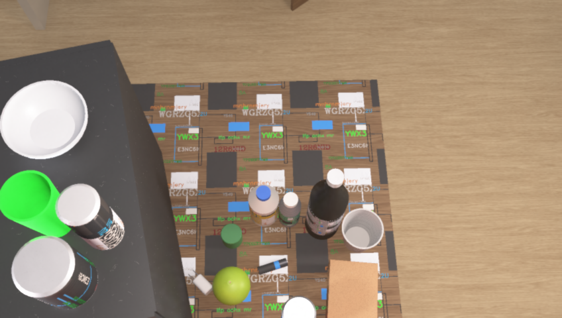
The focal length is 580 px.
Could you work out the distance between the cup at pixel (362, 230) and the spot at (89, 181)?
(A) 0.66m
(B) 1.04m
A
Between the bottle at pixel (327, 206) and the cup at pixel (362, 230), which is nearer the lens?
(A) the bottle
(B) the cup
A
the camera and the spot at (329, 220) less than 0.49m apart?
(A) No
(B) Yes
A
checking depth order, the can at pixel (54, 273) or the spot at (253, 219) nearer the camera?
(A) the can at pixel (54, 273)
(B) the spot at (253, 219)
A
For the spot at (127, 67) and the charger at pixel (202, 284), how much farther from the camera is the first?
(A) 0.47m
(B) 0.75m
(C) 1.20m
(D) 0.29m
C
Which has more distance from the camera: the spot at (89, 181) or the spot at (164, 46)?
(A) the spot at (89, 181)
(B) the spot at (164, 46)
B
